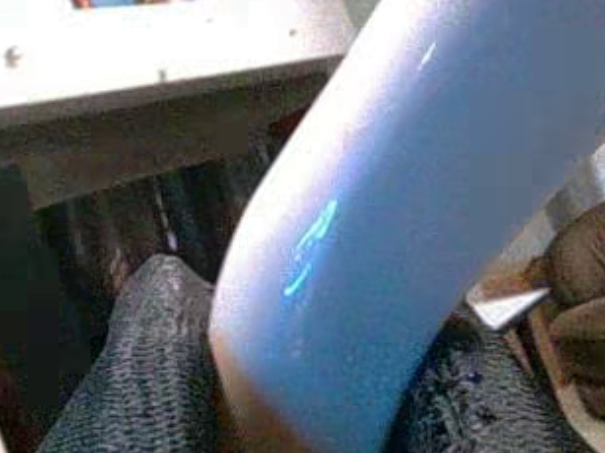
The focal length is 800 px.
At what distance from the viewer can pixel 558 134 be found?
7.2cm

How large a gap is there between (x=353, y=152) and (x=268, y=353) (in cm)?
2.0

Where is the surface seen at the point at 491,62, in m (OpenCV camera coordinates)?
(0.016, -0.014, 0.070)

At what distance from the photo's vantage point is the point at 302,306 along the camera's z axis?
0.071 metres

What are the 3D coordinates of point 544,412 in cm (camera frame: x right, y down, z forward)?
(2.0, 1.5, 6.8)

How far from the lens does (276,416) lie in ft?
0.238

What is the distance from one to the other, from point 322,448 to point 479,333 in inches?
0.74

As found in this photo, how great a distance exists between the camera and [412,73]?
0.233 ft

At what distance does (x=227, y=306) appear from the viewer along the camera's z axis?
7.6 cm

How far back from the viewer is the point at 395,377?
0.239 ft

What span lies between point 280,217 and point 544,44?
1.06 inches

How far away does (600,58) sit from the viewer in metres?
0.071

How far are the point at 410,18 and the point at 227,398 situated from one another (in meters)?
0.038

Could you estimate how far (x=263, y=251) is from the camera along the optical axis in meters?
0.074

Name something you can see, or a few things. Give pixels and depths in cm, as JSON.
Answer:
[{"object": "light blue grip", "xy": [473, 111], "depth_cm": 7.0}]
